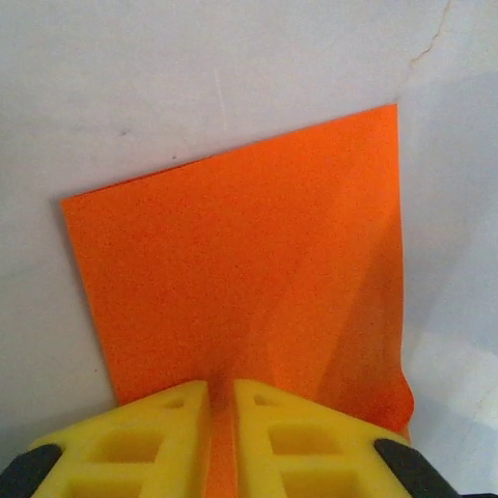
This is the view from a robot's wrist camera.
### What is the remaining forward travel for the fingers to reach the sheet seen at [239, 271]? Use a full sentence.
Along where the gripper points, the separation between its tips and the sheet seen at [239, 271] is 1.0 cm.

